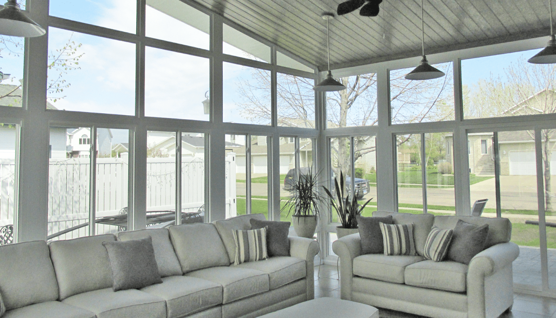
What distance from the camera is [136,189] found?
4.58m

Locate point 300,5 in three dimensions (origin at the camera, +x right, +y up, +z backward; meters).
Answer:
(0.27, 1.90, -4.85)

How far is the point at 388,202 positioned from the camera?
20.2ft

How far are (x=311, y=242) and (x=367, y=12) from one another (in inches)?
105

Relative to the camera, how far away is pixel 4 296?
2959 mm

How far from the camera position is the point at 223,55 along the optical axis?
18.1 feet

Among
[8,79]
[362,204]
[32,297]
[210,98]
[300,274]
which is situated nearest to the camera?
[32,297]

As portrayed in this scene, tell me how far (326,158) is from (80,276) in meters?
4.55

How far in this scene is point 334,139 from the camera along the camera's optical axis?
7000 mm

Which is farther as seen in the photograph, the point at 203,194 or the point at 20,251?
the point at 203,194

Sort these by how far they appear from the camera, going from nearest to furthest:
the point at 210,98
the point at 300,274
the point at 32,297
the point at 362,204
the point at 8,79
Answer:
the point at 32,297, the point at 8,79, the point at 300,274, the point at 210,98, the point at 362,204

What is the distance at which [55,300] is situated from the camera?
324cm

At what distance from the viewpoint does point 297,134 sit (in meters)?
6.62

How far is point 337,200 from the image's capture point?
6746 mm

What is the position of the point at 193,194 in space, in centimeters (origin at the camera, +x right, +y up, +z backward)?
(-112, -48, -519)

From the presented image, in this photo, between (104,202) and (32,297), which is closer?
(32,297)

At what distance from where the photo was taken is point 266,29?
573 centimetres

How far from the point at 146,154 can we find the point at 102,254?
4.69 ft

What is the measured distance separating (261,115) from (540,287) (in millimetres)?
4416

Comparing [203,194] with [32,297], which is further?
[203,194]

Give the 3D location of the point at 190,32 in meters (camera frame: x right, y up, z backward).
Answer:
(-1.15, 1.67, -5.19)

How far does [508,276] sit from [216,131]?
12.8 ft

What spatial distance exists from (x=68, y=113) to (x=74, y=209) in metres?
1.01
